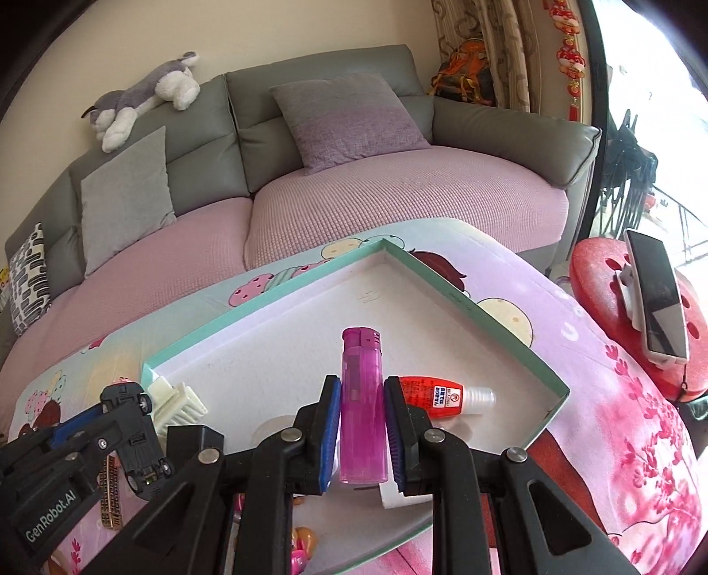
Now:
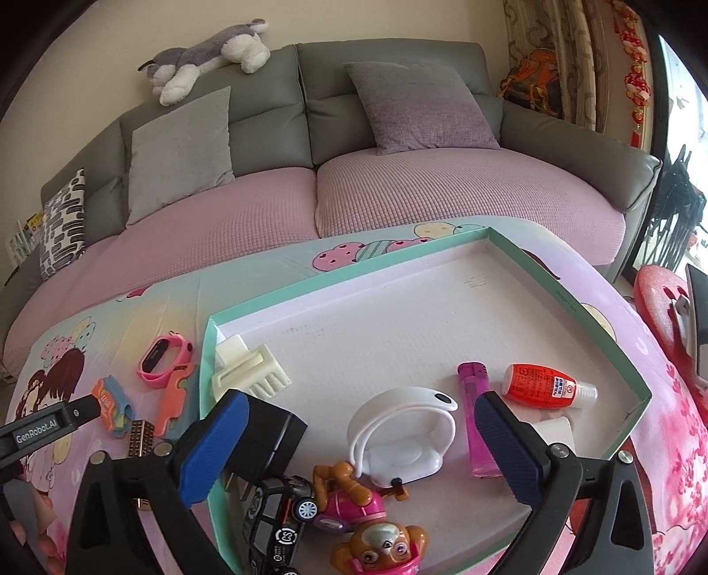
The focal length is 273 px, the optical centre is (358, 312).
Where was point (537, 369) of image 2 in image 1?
[414, 380]
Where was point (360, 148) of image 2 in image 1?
[291, 170]
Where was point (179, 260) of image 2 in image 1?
[128, 308]
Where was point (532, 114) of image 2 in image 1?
[463, 106]
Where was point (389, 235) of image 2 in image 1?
[297, 261]
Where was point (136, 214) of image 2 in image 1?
[92, 264]
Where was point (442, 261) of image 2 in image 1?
[338, 280]
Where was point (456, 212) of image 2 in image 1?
[377, 223]
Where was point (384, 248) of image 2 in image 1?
[290, 276]
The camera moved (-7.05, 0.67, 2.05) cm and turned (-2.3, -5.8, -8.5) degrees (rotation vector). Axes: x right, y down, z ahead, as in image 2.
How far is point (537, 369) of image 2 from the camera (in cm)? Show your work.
In image 1: (414, 380)
Lens distortion: too large to triangulate
Depth: about 14.9 cm
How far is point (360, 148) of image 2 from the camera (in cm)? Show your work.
In image 1: (291, 170)
Lens distortion: too large to triangulate
Depth: about 74.8 cm
